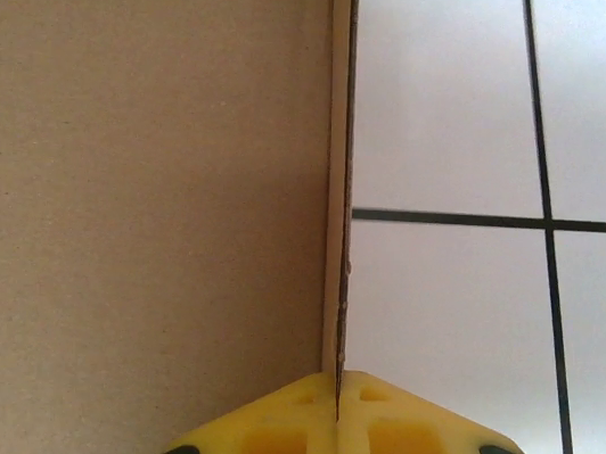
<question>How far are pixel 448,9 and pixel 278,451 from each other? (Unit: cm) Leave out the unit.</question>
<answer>15.7</answer>
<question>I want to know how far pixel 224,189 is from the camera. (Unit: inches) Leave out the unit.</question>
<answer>5.2</answer>
